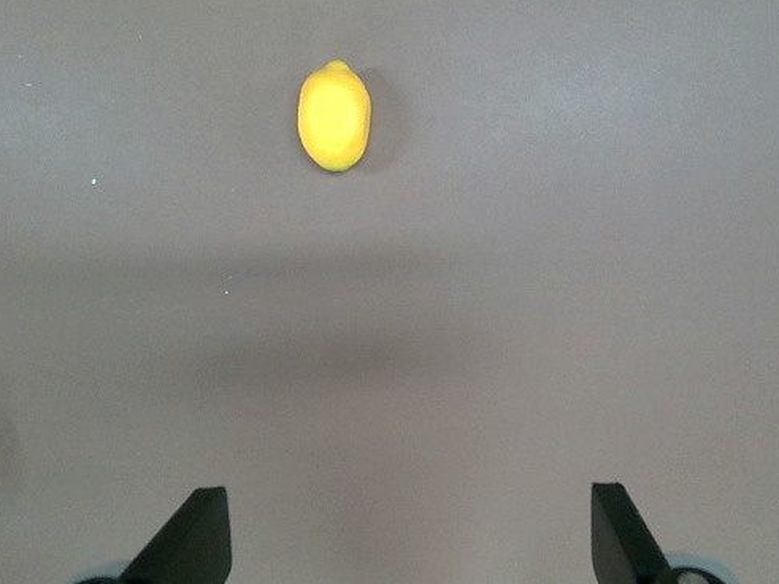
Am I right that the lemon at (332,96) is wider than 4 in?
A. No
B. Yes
A
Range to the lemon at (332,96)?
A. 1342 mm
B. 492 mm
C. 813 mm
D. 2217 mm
B
